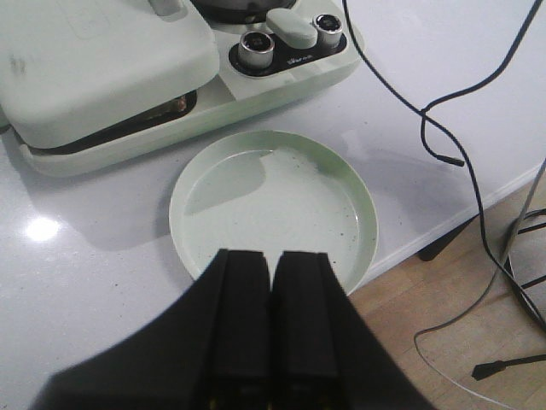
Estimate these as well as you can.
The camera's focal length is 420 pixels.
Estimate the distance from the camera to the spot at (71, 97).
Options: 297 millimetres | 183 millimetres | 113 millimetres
297 millimetres
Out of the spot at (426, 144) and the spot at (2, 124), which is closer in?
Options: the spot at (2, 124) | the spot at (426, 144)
the spot at (2, 124)
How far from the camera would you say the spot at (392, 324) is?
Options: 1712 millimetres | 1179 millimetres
1179 millimetres
